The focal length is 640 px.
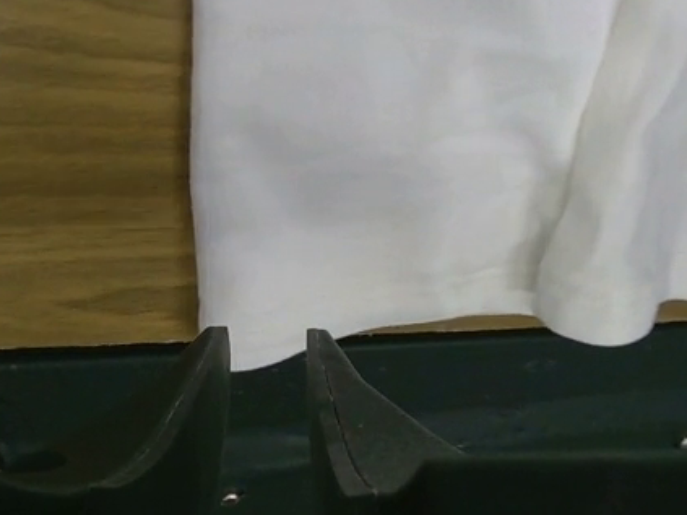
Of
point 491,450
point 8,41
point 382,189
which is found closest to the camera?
point 8,41

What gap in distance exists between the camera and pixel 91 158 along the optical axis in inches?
6.19

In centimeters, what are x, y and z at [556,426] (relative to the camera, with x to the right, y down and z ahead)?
(9.8, 7.8, 30.1)

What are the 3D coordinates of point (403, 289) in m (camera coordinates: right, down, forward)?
(0.019, 0.010, 0.208)

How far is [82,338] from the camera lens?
0.189 m

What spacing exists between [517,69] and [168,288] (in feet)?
0.384

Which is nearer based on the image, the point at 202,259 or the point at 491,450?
the point at 202,259

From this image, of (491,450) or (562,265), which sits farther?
(491,450)

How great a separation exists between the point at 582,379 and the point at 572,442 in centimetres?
4.6

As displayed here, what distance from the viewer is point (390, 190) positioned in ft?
0.617

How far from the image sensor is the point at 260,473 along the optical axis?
9.95 inches

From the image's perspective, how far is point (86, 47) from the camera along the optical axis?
142 millimetres

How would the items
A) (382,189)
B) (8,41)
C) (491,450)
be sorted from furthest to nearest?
(491,450) → (382,189) → (8,41)

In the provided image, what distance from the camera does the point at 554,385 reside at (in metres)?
0.282

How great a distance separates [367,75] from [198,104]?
0.144ft

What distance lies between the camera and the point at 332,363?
119 mm

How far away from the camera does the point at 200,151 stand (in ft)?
0.533

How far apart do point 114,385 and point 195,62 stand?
112mm

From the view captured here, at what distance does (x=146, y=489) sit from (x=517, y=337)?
0.209 metres

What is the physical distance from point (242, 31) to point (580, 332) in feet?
0.455

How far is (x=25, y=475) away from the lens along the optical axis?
0.214ft

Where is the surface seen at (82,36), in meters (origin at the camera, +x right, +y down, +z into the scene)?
(-0.059, -0.050, 0.140)

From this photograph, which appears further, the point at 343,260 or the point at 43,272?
the point at 343,260
